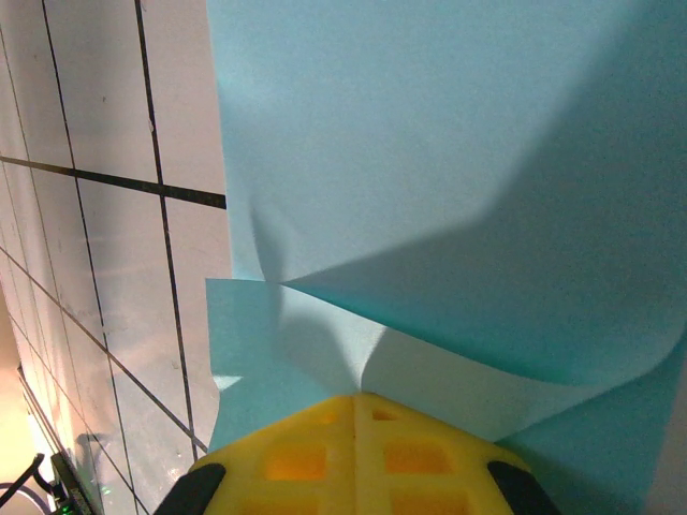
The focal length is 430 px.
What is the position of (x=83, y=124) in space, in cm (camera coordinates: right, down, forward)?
(-11.5, -6.1, 18.6)

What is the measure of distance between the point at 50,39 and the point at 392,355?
219 mm

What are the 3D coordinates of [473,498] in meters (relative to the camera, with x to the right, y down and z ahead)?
(0.017, 0.031, 0.056)

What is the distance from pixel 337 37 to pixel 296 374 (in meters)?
0.076

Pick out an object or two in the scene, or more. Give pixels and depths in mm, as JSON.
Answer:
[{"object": "glossy tiled table", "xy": [107, 97], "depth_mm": 159}]

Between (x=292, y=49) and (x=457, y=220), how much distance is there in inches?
1.96

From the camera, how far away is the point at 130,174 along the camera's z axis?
15.9cm

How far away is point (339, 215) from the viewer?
0.086 meters

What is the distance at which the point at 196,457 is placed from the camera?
0.175 meters

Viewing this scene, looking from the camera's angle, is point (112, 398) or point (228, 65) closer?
point (228, 65)

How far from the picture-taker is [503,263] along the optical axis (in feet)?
0.209

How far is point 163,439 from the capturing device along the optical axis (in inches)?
7.89

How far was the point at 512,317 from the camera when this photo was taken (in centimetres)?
6.5

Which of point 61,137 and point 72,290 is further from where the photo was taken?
point 72,290

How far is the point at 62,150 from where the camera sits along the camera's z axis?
0.711 feet

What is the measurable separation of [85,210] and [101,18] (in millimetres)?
97

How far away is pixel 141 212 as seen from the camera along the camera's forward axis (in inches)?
6.30

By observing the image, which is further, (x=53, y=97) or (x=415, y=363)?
(x=53, y=97)
